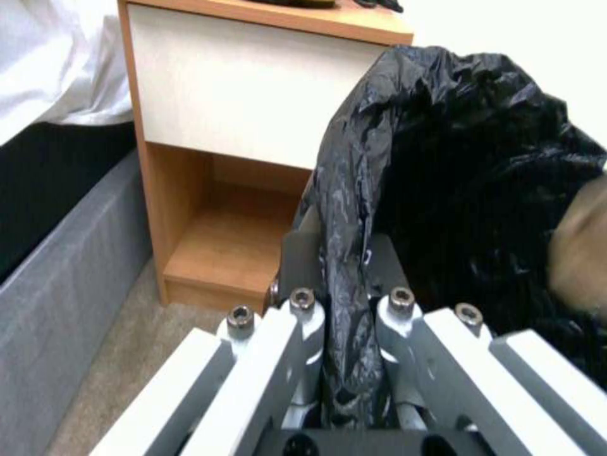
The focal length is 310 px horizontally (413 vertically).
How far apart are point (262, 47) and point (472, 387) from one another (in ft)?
1.324

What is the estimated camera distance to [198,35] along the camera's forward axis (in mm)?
403

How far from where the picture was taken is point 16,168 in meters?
0.390

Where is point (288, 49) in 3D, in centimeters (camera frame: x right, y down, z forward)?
(-1.6, -17.2, 40.3)

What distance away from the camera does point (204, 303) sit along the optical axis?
63.5 cm

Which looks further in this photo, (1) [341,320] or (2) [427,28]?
(2) [427,28]

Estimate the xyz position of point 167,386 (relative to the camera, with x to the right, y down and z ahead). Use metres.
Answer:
(-0.031, 0.028, 0.071)

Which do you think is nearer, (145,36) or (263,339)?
(263,339)

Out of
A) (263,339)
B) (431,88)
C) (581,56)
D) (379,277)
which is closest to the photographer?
(263,339)

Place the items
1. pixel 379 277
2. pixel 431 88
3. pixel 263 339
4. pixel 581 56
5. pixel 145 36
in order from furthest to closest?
1. pixel 581 56
2. pixel 145 36
3. pixel 431 88
4. pixel 379 277
5. pixel 263 339

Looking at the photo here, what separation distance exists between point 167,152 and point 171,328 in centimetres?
25.4

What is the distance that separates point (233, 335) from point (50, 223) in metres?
0.513

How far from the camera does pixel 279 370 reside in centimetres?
7.6

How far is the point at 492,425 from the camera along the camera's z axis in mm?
60

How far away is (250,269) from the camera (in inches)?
24.95

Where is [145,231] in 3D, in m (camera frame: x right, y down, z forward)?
(-0.343, 0.010, 0.681)

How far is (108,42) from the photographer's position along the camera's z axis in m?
0.458

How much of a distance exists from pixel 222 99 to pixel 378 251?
0.381m

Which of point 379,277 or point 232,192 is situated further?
point 232,192

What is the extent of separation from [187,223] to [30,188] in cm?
30.2

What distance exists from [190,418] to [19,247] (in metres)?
0.488

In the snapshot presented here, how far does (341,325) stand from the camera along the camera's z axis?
0.301ft

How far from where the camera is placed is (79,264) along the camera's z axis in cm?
46.9
